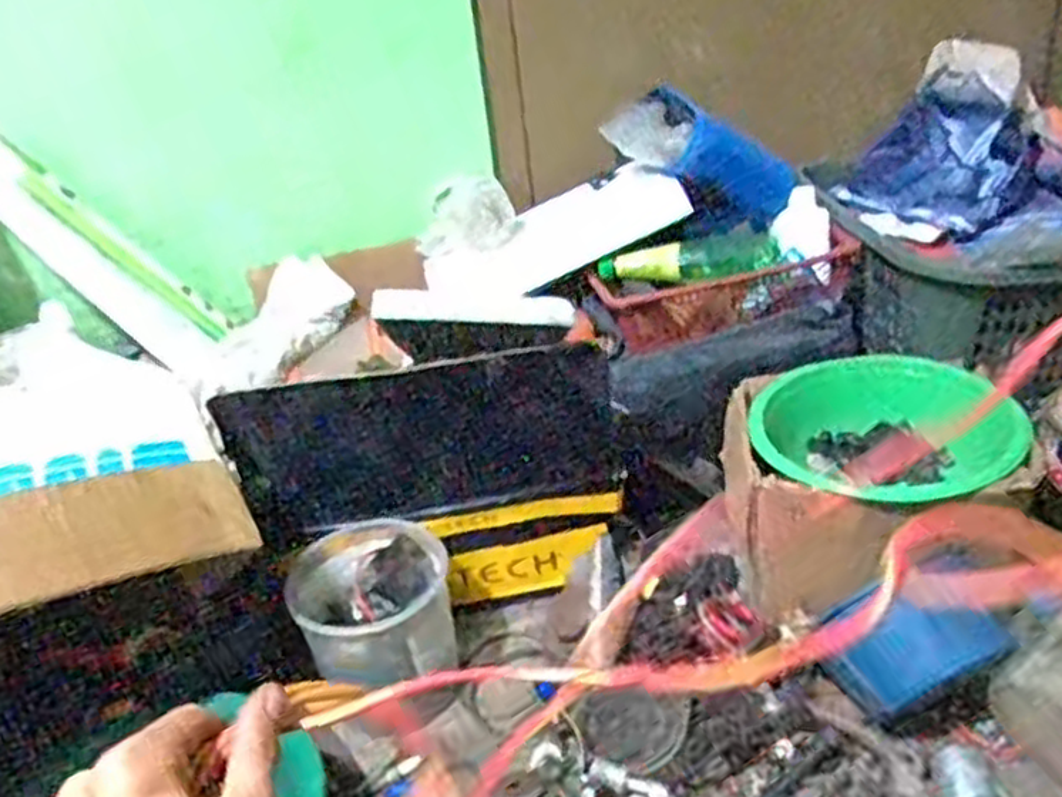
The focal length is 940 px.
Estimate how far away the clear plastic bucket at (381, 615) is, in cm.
101.3
